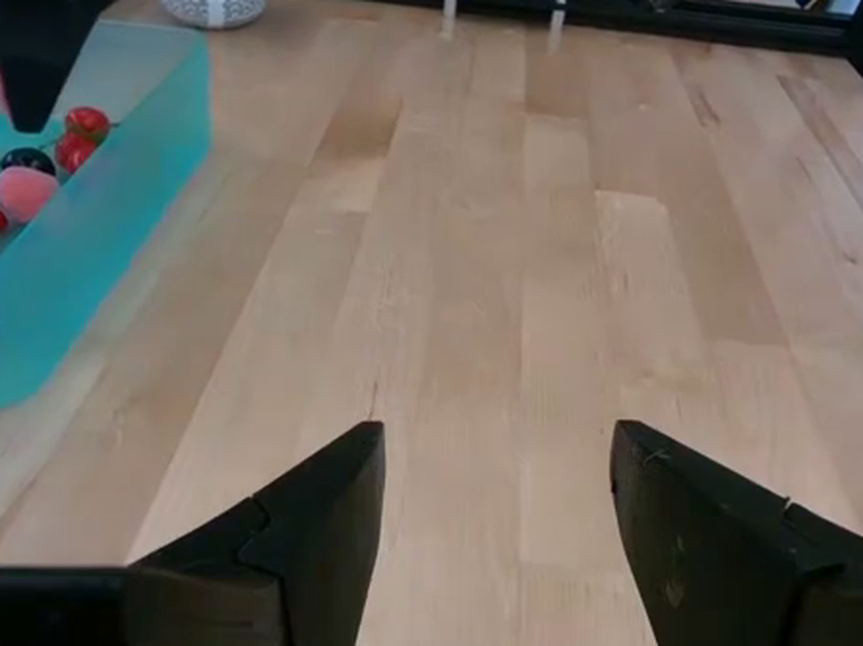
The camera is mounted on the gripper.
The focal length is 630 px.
In the left-right direction, the dark berry is displaced from the claw by 25.1 centimeters to the left.
The fingertips would draw even with the dark berry after a forward move of 26.8 centimeters.
In the gripper frame, the vertical correction needed to align with the dark berry is 3.6 centimeters up.
